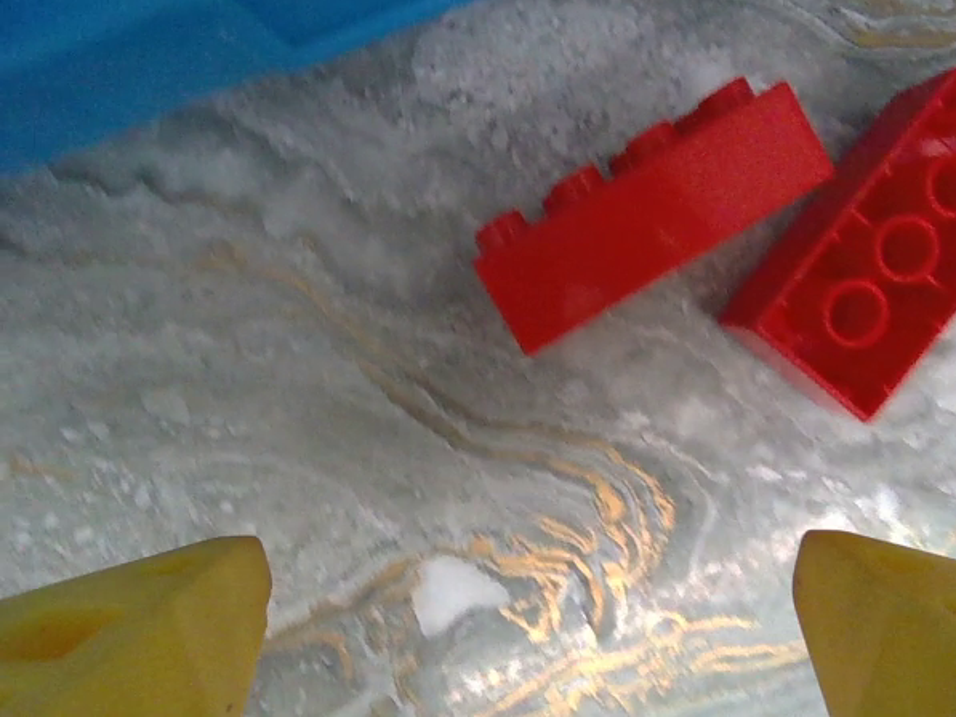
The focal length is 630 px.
Is the small red plastic brick at (x=867, y=277) on the left or right of the gripper as seen in the photo? Tell me briefly.
Answer: Right for the small red plastic brick at (x=867, y=277).
In this image, how far are the gripper's fingertips from the blue bin at (x=116, y=36)? Measure in mm. A rough figure will do. Tell me briefly.
Answer: Around 92 mm to the blue bin at (x=116, y=36).
What depth would a depth sensor at the camera report for the small red plastic brick at (x=867, y=277)? Measure in mm. A rough figure will do. Tell me briefly.
Answer: About 124 mm.
On the wrist camera, does the arm need to shift up or down to be pointed dead at the small red plastic brick at (x=867, y=277)? Tell me briefly.
Answer: Up, toward the small red plastic brick at (x=867, y=277).
